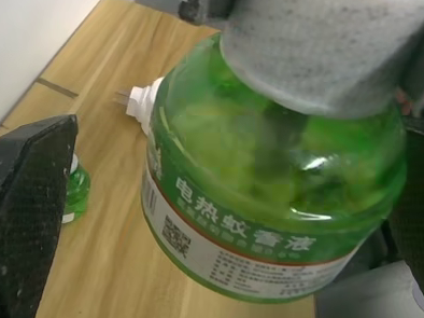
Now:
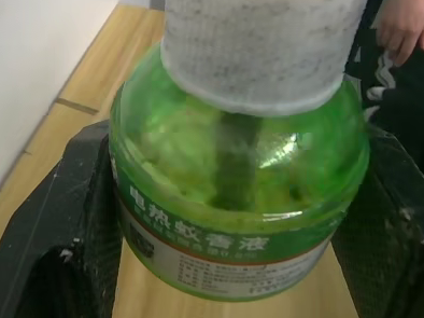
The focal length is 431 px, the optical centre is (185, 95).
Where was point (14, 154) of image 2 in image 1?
out of view
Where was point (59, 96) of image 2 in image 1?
[41, 76]
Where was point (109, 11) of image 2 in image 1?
[96, 0]
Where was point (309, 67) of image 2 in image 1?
moved
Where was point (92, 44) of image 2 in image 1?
[76, 30]
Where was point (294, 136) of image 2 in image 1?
moved
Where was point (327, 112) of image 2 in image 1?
on the gripper
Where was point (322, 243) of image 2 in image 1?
on the gripper
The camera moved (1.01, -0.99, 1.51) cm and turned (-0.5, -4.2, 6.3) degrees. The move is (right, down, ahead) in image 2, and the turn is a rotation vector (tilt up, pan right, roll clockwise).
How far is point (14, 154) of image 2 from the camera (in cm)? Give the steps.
Match in image 1: out of view, so can't triangulate
Estimated depth ≈ 37.4 cm
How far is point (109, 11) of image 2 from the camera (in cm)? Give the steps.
Match in image 1: (96, 0)
Lens distortion: small
With the camera's turn undone = (96, 0) rotated by (0.5, 4.2, -6.3) degrees = (118, 6)
Parallax in x = 118 - 109 = 9 px, too small to triangulate
Estimated depth ≈ 57.7 cm
